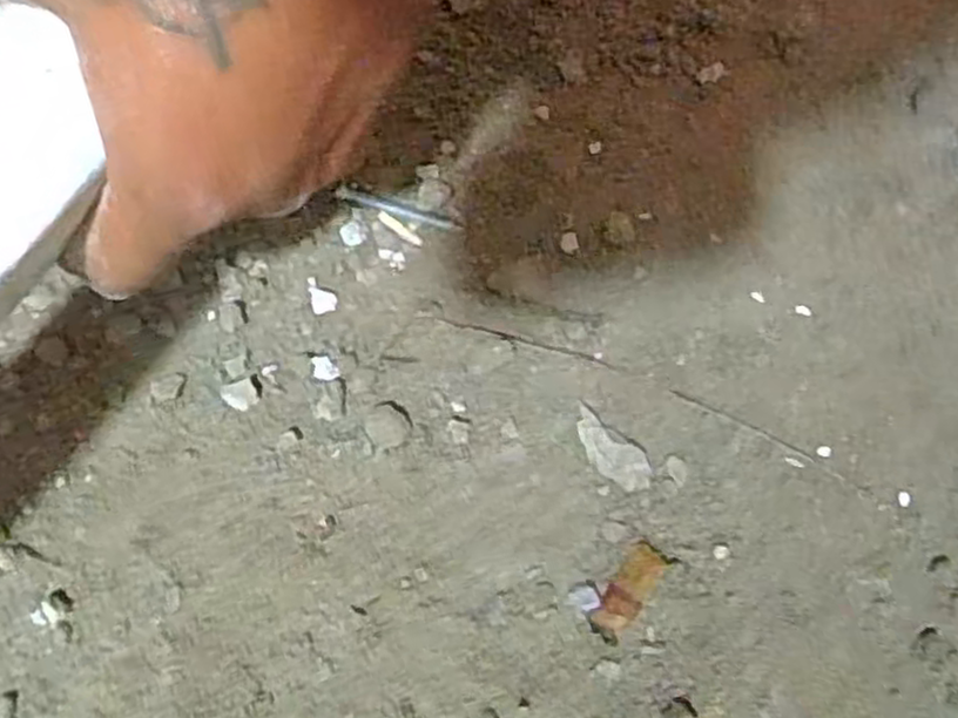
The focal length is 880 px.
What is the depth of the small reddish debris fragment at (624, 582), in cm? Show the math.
Edges: (655, 547), (602, 633)
Physical size ≈ 2.9 cm
Size in pixels = √((655 - 602)² + (633 - 547)²) = 101 px
Depth = focal length × physical size / size in pixels = 880 × 2.9 / 101 = 25.3 cm
